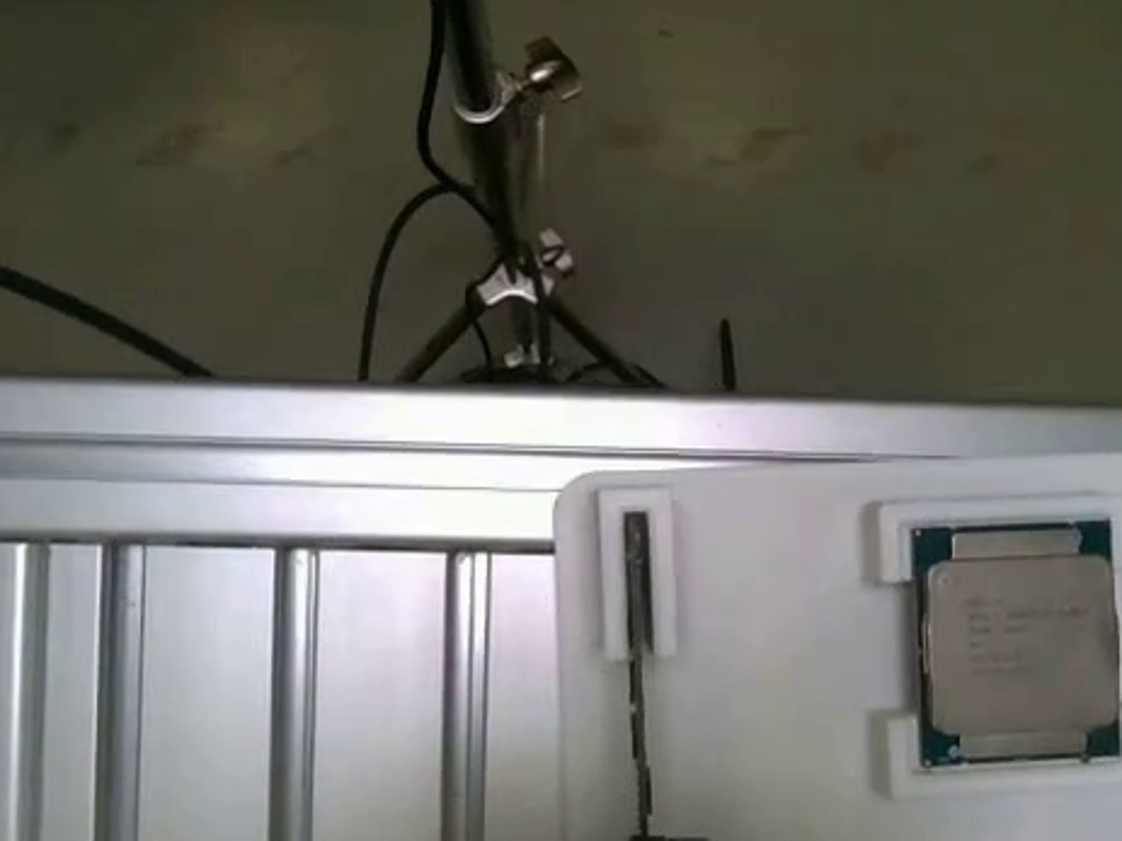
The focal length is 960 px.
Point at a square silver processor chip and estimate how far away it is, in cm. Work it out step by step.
Pixel: (1019, 631)
Opposite edges: (1021, 558), (1021, 757)
Size in the image = 757 - 558 = 199 px
Physical size: about 4.4 cm
Distance = focal length * physical size / size in the image = 960 * 4.4 / 199 = 21.2 cm
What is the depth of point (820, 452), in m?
0.224
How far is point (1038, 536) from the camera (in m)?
0.208
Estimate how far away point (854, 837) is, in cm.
21.6
